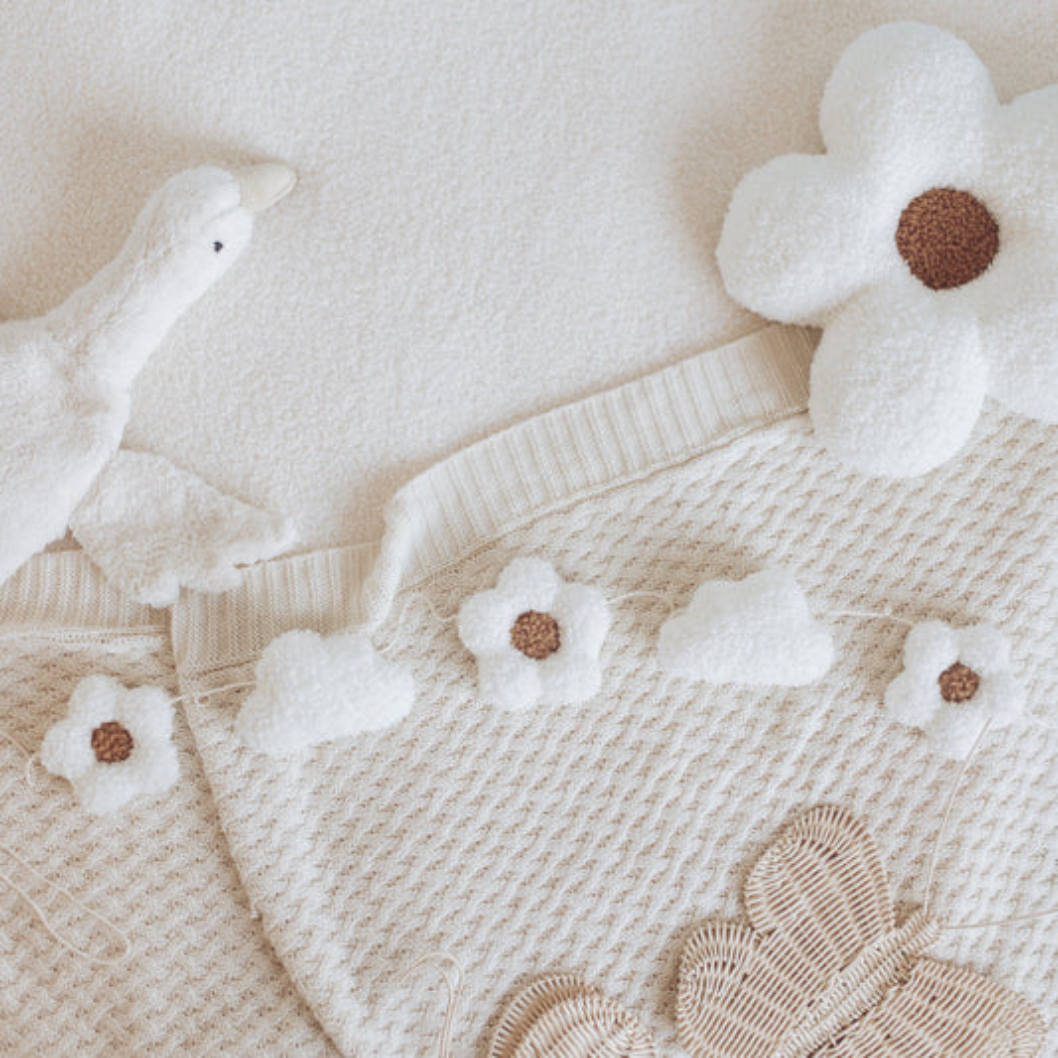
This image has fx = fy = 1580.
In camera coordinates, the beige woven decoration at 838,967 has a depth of 0.940m.
